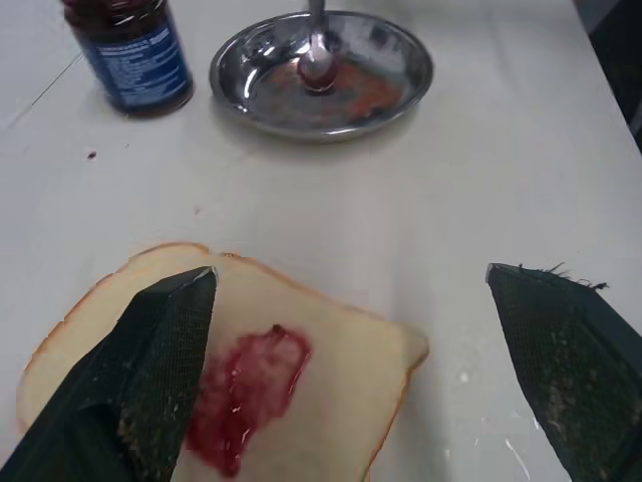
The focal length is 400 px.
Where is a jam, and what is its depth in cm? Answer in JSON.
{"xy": [127, 39], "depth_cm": 21.4}
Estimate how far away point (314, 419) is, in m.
0.138
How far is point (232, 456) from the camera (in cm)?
13.1
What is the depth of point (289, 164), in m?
0.229
